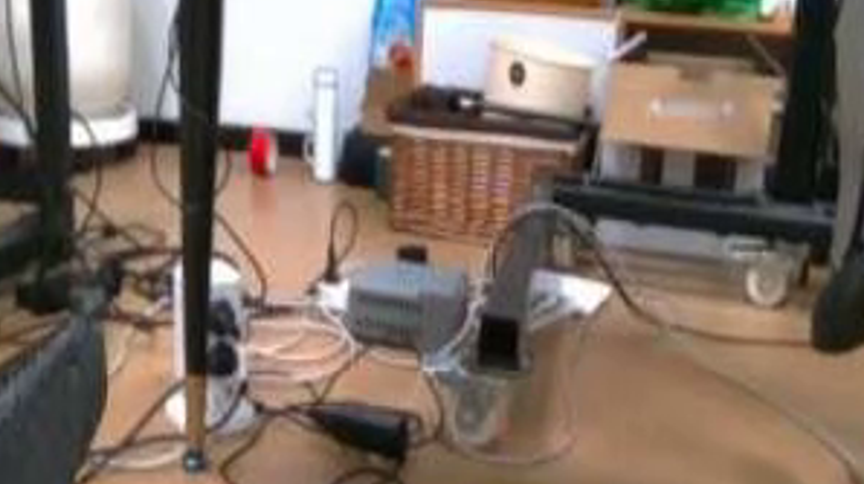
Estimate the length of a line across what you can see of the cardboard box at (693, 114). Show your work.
True size ≈ 20.2 cm
Edges: (689, 151), (699, 59)
Apparent size = sqrt((699 - 689)^2 + (151 - 59)^2) = 93 px
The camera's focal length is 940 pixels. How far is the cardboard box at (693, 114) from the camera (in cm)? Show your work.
Depth = focal length * true size / apparent size = 940 * 20.2 / 93 = 204.2 cm
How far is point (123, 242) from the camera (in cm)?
200.1
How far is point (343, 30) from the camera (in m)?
2.72
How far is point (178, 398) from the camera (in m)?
1.33
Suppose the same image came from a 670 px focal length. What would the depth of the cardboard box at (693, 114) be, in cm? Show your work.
Depth = focal length * true size / apparent size = 670 * 20.2 / 93 = 145.5 cm
